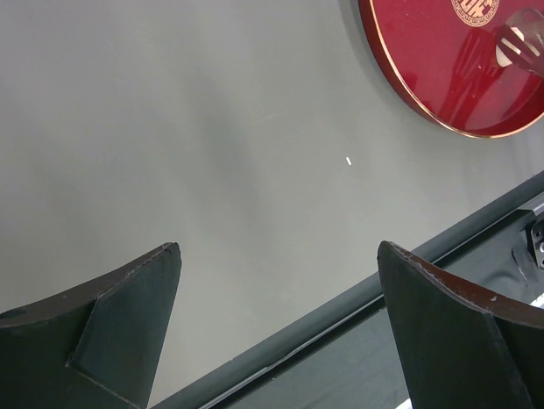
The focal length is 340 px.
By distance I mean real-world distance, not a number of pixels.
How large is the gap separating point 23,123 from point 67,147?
30mm

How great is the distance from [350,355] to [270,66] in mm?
290

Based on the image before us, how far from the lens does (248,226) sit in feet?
0.97

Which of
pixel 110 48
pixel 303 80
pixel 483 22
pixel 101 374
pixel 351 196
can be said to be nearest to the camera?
pixel 101 374

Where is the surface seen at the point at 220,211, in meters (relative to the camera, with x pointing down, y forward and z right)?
(0.005, 0.285, -0.043)

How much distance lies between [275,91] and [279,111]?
0.64 inches

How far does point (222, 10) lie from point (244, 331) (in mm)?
269

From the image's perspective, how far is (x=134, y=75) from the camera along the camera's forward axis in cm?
25.1

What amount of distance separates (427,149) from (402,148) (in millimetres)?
32

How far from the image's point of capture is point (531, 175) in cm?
41.6

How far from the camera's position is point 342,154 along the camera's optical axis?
31.9cm

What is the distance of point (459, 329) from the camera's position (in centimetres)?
8.1

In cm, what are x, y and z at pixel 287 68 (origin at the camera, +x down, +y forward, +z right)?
(-11.5, 29.1, 1.3)

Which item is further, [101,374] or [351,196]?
[351,196]

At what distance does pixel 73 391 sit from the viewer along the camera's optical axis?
74mm

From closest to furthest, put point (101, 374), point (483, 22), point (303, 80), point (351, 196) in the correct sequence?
point (101, 374), point (303, 80), point (351, 196), point (483, 22)

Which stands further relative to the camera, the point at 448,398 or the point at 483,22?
the point at 483,22

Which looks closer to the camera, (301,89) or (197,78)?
(197,78)

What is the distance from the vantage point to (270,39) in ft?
0.93

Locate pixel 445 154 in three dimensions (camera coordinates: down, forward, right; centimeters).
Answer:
(-5.4, 36.3, 18.6)

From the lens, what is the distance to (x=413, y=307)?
0.357 ft

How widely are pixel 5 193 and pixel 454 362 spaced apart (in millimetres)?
275

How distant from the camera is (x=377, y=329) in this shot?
0.36m
